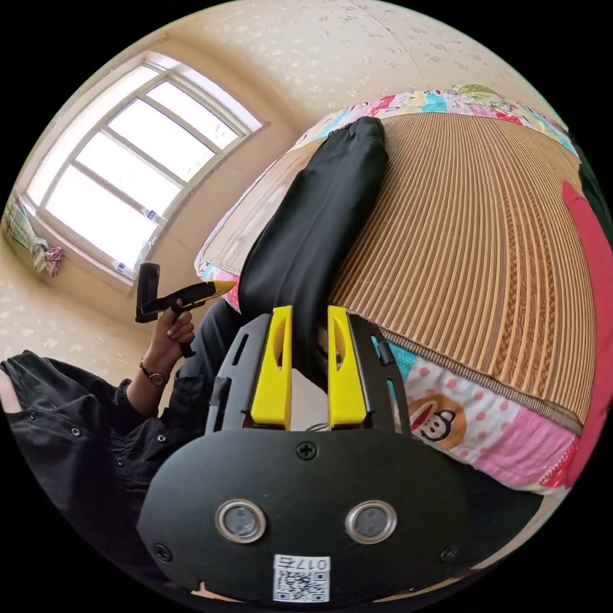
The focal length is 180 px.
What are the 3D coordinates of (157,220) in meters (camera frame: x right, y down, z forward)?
(-1.092, -0.674, 0.938)

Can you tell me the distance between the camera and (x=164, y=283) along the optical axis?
3.530ft

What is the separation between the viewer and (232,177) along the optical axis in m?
1.092

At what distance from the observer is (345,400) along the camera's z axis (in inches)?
2.54

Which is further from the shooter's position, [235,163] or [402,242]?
[235,163]

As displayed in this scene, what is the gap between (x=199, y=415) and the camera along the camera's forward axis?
0.940 ft

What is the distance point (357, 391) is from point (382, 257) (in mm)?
175

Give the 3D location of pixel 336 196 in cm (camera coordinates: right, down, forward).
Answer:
(4.7, -18.0, 24.4)

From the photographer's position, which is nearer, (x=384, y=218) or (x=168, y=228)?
(x=384, y=218)

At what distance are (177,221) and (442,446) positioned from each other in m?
1.592

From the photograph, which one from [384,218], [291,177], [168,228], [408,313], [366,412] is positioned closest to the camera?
[366,412]

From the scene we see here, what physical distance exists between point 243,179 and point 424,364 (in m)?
1.605

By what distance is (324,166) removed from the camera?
1.124 feet

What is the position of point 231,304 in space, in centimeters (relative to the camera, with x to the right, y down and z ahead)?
(-18.6, -1.9, 42.3)

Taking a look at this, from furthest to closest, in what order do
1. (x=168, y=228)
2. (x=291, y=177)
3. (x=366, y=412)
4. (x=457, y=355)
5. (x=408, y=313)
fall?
(x=168, y=228) > (x=291, y=177) > (x=408, y=313) > (x=457, y=355) > (x=366, y=412)

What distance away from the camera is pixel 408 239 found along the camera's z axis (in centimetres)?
18.6

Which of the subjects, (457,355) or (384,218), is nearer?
(457,355)

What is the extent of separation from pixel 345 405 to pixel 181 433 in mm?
375

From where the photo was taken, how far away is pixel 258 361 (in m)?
0.079

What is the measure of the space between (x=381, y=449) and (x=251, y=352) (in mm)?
68

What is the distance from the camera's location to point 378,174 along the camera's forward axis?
0.229m

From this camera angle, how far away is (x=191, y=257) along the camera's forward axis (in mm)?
1136

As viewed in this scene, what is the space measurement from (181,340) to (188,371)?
163mm
